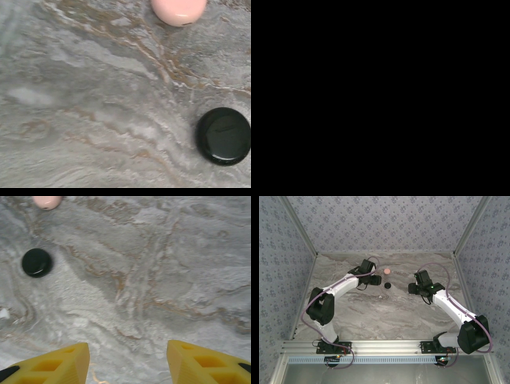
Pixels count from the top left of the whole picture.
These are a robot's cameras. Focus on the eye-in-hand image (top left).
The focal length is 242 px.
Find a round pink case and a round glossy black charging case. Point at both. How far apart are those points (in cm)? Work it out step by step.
Round pink case: at (178, 1), depth ≈ 19.7 cm
Round glossy black charging case: at (223, 136), depth ≈ 19.7 cm
Gap in the image plane ≈ 11.7 cm
Depth gap = 19.7 − 19.7 = 0.0 cm
Straight-line distance = √(gap in the image plane² + depth gap²) = √(11.7² + 0.0²) = 11.7 cm
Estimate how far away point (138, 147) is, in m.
0.200
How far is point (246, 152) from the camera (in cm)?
20.0
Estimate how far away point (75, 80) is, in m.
0.197
